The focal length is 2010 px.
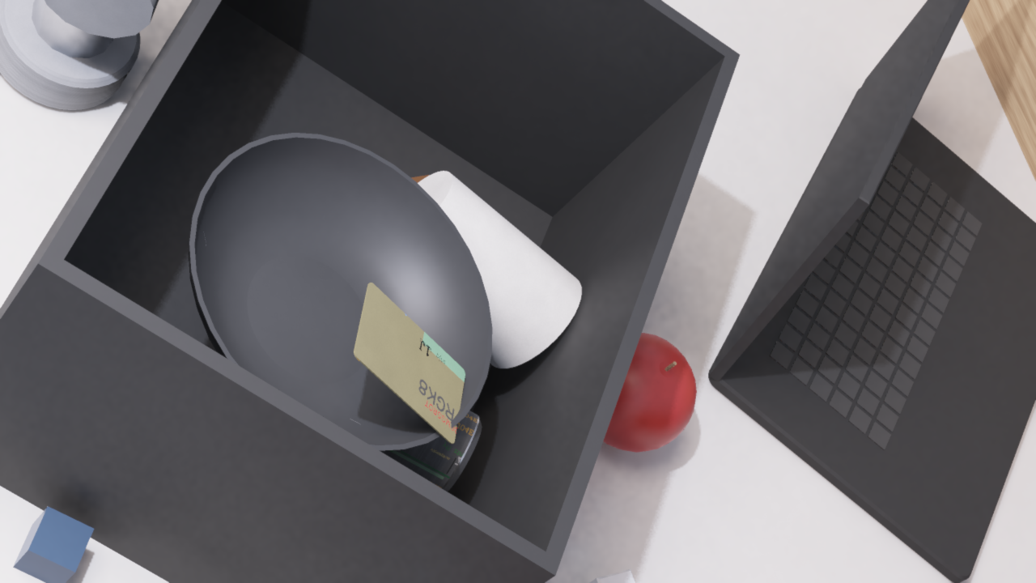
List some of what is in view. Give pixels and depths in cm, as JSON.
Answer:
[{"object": "cube", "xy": [53, 547], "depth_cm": 110.1}, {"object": "laptop", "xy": [897, 318], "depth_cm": 153.6}]

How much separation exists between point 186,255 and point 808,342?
47.8 cm

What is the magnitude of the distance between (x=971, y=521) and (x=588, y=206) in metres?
0.388

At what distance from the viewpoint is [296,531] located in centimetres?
106.8

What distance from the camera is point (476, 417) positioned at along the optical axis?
1.166 m

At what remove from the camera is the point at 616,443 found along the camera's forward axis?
1.327 m

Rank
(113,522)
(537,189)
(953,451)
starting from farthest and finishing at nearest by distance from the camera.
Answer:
(953,451)
(537,189)
(113,522)

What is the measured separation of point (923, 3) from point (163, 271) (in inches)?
31.38

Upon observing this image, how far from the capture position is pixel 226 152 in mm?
1308

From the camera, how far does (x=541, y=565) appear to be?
1.019 m

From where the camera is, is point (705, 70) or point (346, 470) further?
point (705, 70)

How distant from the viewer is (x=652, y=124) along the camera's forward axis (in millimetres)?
1321

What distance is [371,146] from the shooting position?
137.0cm

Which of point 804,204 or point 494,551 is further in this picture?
point 804,204

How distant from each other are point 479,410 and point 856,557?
0.314m

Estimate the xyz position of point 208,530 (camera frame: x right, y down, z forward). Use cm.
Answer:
(-16.9, 13.0, 109.7)

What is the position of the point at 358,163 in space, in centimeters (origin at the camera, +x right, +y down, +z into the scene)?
(-9.2, -7.3, 116.0)

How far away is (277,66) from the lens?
1360 mm
